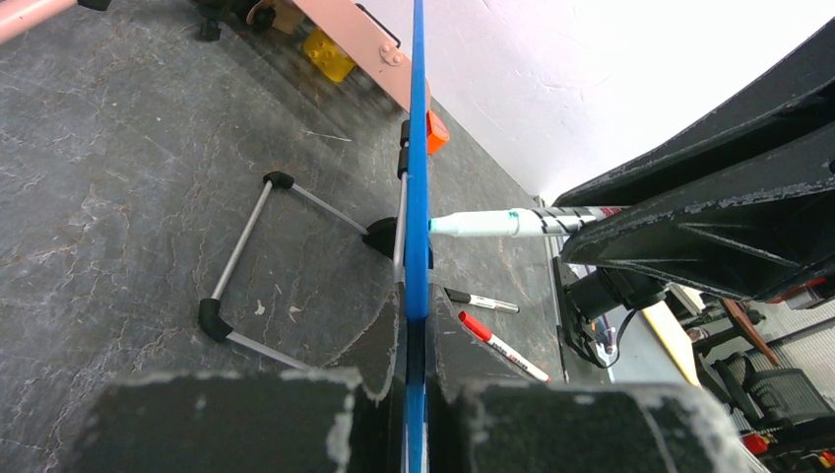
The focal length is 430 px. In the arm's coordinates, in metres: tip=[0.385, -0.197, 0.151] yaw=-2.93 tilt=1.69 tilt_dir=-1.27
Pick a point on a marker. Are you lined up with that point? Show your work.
Marker: at (557, 221)
Spot straight below the gripper: (245, 429)
Offset right in the picture: about 0.023 m
Offset up in the picture: about 0.012 m
Picture right, in the arm's axes = (cos(yaw), sin(yaw)) = (cos(-2.93), sin(-2.93)) = (-0.978, -0.210)
Picture up, in the arm's axes = (-sin(yaw), cos(yaw)) = (0.210, -0.978)
Move = offset right * picture right + offset up * picture up = 0.023 * (-0.978, -0.210) + 0.012 * (0.210, -0.978) = (-0.020, -0.017) m
New position = tip + move = (0.385, -0.197) + (-0.020, -0.017) = (0.365, -0.214) m
Distance to move = sqrt((-0.020)^2 + (-0.017)^2) = 0.026 m
Lined up (within 0.02 m)? 0.026 >= 0.02, so no
